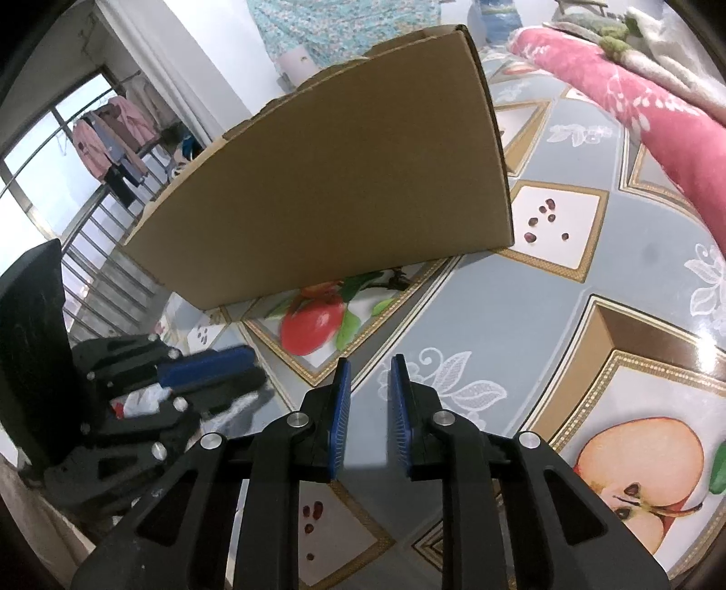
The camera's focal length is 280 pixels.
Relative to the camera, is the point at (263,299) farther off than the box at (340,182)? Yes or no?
yes
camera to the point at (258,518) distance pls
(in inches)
About 1.6 in from the camera.
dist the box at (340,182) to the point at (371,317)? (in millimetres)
Best guess: 75 mm.
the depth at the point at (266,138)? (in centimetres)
Roughly 9.7 cm.
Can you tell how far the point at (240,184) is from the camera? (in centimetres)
11.9 cm.
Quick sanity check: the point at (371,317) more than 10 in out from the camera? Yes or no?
no
